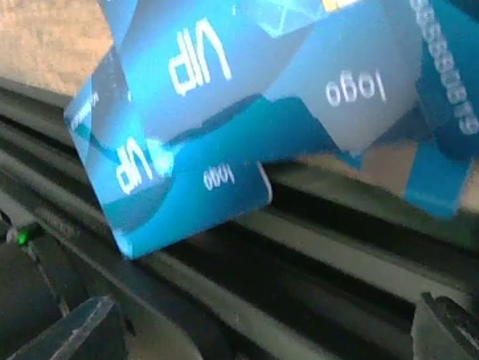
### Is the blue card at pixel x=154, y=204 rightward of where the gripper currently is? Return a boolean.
false

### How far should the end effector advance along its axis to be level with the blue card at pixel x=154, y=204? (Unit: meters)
0.05 metres

